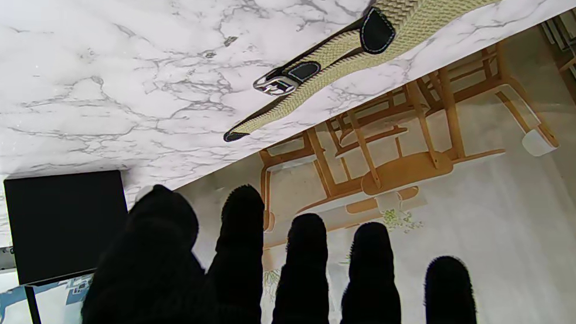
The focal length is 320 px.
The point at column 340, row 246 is 21.6cm above the table.
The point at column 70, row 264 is 13.1cm above the table.
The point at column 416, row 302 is 34.8cm above the table.
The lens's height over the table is 17.8cm.
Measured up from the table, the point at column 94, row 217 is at 7.0cm.
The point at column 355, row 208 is 14.8cm above the table.
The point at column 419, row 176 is 12.0cm above the table.
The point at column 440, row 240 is 25.0cm above the table.
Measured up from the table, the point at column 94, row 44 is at 0.0cm.
